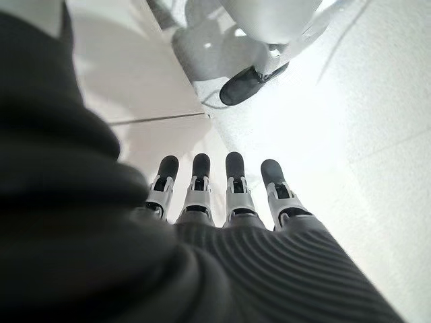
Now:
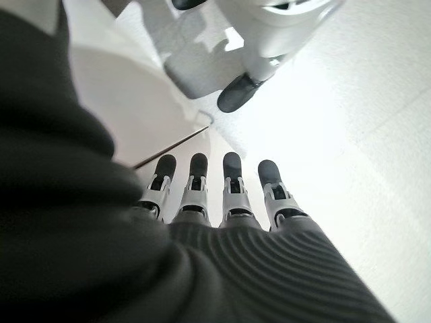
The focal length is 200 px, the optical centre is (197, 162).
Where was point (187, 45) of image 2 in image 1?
[202, 22]
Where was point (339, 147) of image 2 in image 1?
[331, 163]
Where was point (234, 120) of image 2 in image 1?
[233, 113]
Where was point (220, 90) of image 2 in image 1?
[225, 78]
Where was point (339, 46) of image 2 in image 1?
[358, 60]
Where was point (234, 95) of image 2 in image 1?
[238, 88]
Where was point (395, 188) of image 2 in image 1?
[377, 217]
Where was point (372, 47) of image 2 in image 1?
[391, 68]
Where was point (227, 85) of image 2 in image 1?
[233, 76]
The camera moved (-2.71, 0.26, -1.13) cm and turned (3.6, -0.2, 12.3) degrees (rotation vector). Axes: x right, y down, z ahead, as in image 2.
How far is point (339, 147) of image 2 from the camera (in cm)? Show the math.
Same point in image 1: (331, 163)
Lens distortion: small
Without the rotation = (331, 163) rotated by (-3.6, 0.2, -12.3) degrees = (330, 147)
Disparity in x = 330 − 339 = -9 px, too small to triangulate
Estimated depth ≈ 48.4 cm
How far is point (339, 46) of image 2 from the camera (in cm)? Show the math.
Same point in image 1: (358, 60)
Lens distortion: small
Without the rotation = (358, 60) rotated by (-3.6, 0.2, -12.3) degrees = (330, 44)
Disparity in x = 330 − 339 = -9 px, too small to triangulate
Estimated depth ≈ 44.0 cm
